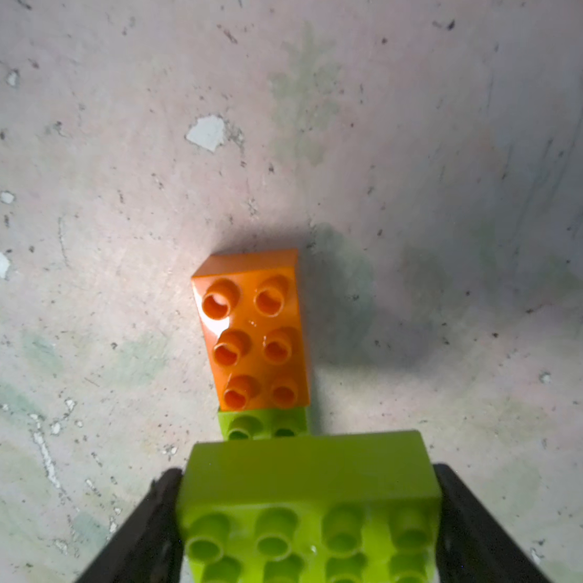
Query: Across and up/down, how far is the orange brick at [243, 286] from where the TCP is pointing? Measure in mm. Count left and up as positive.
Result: 17, 39
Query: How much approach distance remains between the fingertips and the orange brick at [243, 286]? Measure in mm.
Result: 29
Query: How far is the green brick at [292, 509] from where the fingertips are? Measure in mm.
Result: 22
